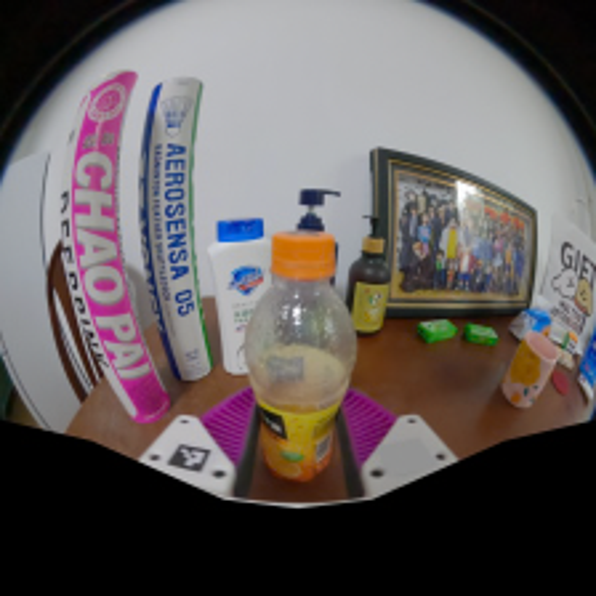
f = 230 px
Q1. what is distance of the point at 365,304 to the camera
I need it in metres.
A1. 0.373 meters.

Q2. What is the distance between the camera and the point at 328,179 (metres)?
A2. Roughly 0.445 meters from the viewpoint.

Q3. How far do you reckon the point at 174,309 is from the point at 224,315 (metres)?
A3. 0.063 meters or so.

Q4. Checking: how far is the point at 216,123 from my camera right now (metres)?
A4. 0.386 meters from the camera.

Q5. The point at 216,123 is how far from the point at 328,179 (metres)?
A5. Around 0.291 meters.

Q6. The point at 477,421: less than 0.4 meters from camera? Write 1 for yes and 0 for no.
A6. 1

Q7. Range to the point at 174,309 (metres)?
A7. 0.242 meters or so.

